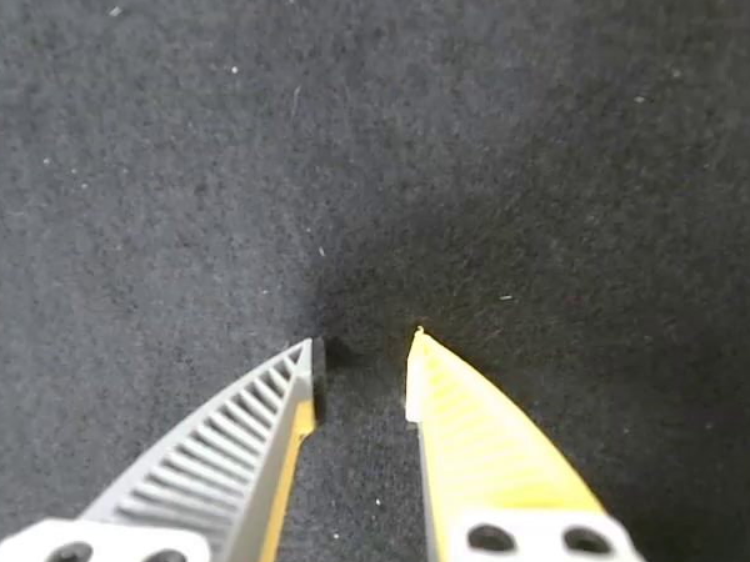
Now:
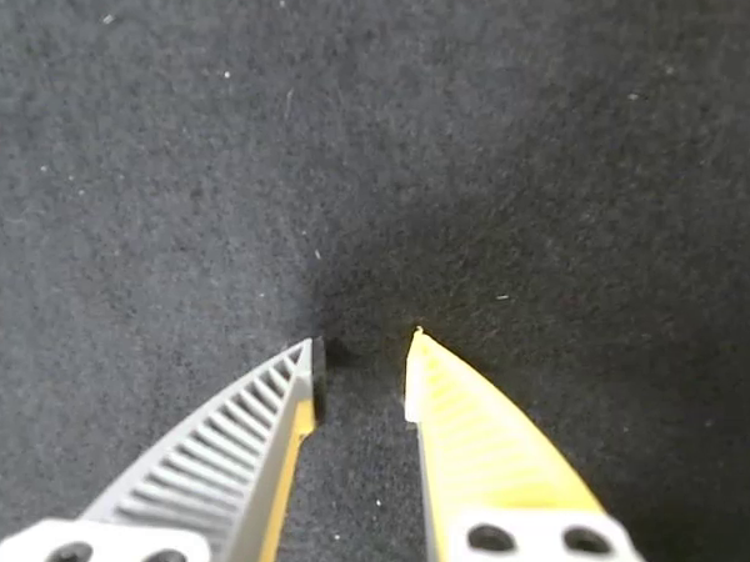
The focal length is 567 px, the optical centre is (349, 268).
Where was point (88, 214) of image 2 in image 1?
[90, 208]
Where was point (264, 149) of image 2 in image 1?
[270, 145]
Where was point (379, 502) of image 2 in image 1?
[378, 501]
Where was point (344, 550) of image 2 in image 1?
[343, 549]
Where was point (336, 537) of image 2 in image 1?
[335, 536]
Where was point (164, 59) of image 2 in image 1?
[171, 53]
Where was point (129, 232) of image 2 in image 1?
[132, 227]
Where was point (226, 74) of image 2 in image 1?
[234, 69]
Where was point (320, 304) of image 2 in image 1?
[323, 301]
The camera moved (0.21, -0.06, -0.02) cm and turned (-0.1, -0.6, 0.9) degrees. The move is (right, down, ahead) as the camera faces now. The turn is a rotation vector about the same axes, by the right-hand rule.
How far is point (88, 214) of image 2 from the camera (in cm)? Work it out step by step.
In image 1: (90, 208)
Lens distortion: small
Corrected for the turn = (90, 208) rotated by (0.1, 0.6, -0.9) degrees = (96, 211)
Parallax in x = 96 - 88 = 8 px, too small to triangulate
Depth by eye: about 12.2 cm
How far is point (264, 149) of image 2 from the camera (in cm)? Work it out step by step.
In image 1: (270, 145)
Lens distortion: small
Corrected for the turn = (270, 145) rotated by (0.1, 0.6, -0.9) degrees = (274, 145)
Parallax in x = 274 - 264 = 10 px
Pixels from centre = 274 - 349 = -75 px
Depth = (focal length * move right - pixels from centre * move ahead) / parallax = (567 * 0.21 - (-75) * (-0.02)) / 10 = (119.07 - 1.5) / 10 = 117.57 / 10 = 11.8 cm
